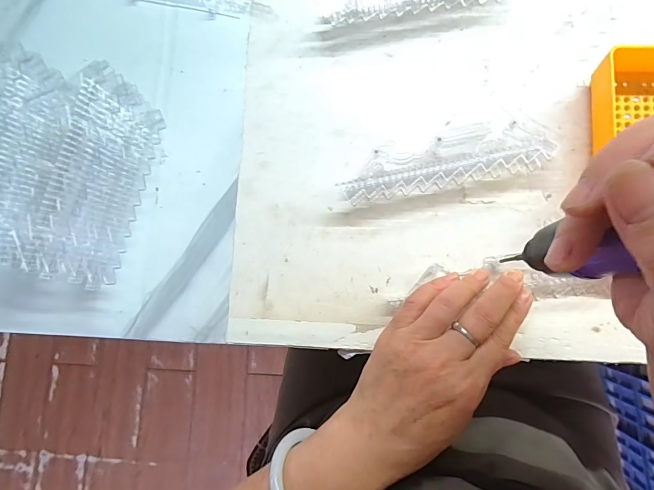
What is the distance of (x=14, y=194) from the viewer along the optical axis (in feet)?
1.041

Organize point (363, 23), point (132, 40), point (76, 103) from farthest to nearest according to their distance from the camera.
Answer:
point (132, 40), point (363, 23), point (76, 103)

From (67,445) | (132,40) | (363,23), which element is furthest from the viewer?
(67,445)

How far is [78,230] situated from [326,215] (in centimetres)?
20.4

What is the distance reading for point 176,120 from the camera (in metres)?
0.355

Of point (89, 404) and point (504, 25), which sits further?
point (89, 404)

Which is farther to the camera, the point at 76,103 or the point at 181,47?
the point at 181,47

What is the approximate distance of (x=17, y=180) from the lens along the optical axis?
0.321 m

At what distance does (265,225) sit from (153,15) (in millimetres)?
244

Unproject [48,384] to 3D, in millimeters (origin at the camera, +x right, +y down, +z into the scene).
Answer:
(-802, 401, 1152)

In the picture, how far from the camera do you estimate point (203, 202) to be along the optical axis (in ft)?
1.122

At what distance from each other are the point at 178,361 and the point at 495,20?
1.114 m

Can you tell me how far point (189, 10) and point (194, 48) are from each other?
0.130 ft

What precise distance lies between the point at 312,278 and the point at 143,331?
15.6 cm

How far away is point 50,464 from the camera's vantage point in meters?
1.124

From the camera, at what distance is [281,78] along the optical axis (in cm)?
34.4

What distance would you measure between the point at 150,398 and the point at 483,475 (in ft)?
3.443

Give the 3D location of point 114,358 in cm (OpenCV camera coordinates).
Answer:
(-60.6, 32.4, 112.9)

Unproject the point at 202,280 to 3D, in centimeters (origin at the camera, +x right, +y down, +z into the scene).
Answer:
(-10.7, 3.1, 33.5)

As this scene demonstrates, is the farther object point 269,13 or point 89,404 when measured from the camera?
point 89,404

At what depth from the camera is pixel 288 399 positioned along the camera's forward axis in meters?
0.514

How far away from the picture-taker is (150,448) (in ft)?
3.604

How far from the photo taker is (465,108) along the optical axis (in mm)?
310
